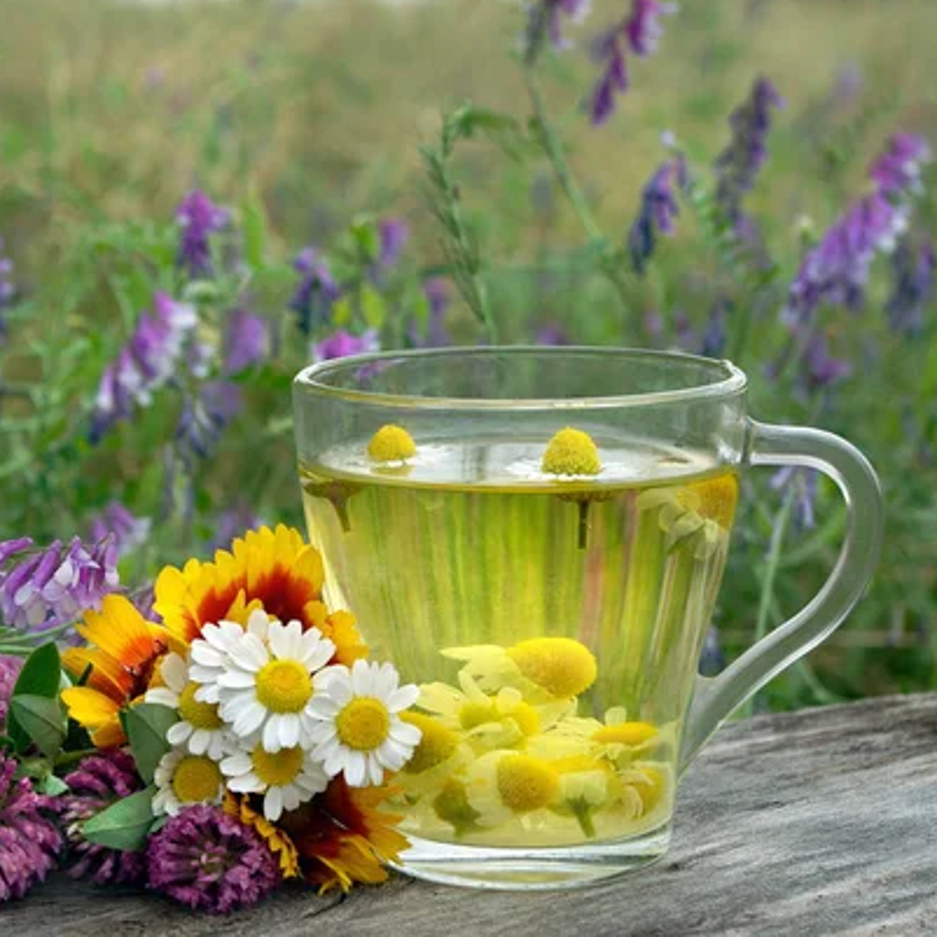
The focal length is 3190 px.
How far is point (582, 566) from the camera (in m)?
0.539
